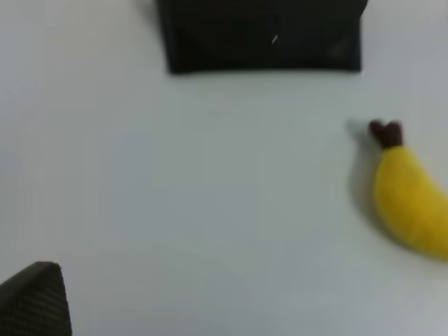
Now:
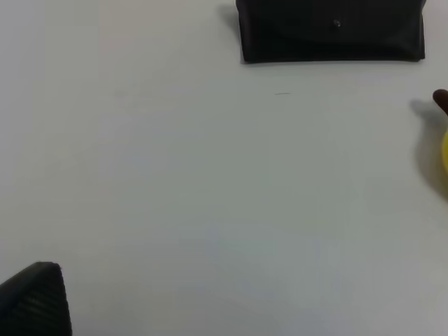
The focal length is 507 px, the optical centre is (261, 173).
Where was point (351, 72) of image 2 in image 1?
[287, 85]
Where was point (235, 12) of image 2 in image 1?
[153, 4]
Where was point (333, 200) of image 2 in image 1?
[271, 240]
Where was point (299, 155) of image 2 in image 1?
[237, 191]
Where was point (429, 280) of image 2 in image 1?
[357, 315]
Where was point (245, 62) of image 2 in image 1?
[171, 71]
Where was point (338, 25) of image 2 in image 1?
[274, 36]
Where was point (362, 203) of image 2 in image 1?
[299, 241]
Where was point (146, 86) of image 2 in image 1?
[60, 110]
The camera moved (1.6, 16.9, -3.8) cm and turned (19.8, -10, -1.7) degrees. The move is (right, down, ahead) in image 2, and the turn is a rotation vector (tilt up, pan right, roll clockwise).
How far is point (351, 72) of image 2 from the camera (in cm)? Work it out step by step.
Match in image 1: (287, 85)
Lens distortion: small
With the camera's turn undone = (287, 85) rotated by (-19.8, 10, 1.7) degrees = (378, 265)
Disparity in y = 265 - 72 = 193 px
Pixels from centre = 265 - 173 = 92 px
Depth = (focal length × move down - pixels from centre × move ahead) / disparity = (507 × 16.9 - 92 × (-3.8)) / 193 = (8568.3 - (-349.6)) / 193 = 8917.9 / 193 = 46.2 cm
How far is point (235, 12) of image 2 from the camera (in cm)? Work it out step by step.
Match in image 1: (153, 4)
Lens distortion: small
With the camera's turn undone = (153, 4) rotated by (-19.8, 10, 1.7) degrees = (249, 185)
Disparity in y = 185 - 12 = 173 px
Pixels from centre = 185 - 173 = 12 px
Depth = (focal length × move down - pixels from centre × move ahead) / disparity = (507 × 16.9 - 12 × (-3.8)) / 173 = (8568.3 - (-45.6)) / 173 = 8613.9 / 173 = 49.8 cm
